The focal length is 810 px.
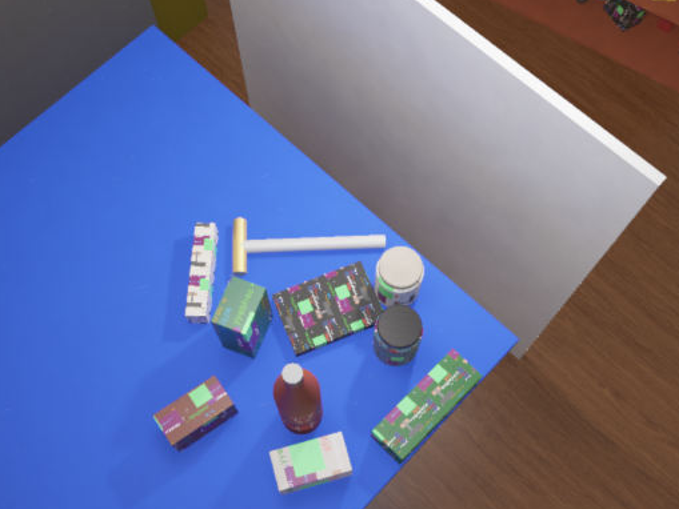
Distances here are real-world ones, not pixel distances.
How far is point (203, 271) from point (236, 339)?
17.7 centimetres

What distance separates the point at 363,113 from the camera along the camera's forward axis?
186.4cm

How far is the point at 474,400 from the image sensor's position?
219.1 cm

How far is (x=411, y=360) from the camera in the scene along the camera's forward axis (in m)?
1.483

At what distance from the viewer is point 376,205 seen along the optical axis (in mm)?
2205

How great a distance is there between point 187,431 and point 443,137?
0.775 metres

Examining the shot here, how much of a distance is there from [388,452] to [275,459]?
202 mm

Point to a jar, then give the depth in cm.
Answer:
(398, 335), 138.2 cm

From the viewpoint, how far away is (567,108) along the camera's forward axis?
131.9 cm

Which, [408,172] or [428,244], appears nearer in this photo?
[408,172]

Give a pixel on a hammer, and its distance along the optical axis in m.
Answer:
[291, 244], 1.553 m

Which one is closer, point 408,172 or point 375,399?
point 375,399

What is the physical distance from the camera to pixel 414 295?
4.861 feet

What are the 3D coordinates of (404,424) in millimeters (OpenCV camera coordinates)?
(112, 293, 1383)

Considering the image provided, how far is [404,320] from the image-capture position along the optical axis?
139.2cm

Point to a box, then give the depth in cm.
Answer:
(311, 463), 135.2 cm

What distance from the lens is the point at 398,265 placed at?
56.60 inches

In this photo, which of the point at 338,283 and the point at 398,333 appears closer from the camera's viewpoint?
the point at 398,333

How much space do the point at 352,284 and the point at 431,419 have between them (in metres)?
0.298

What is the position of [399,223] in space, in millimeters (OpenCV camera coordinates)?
(160, -83, 2173)
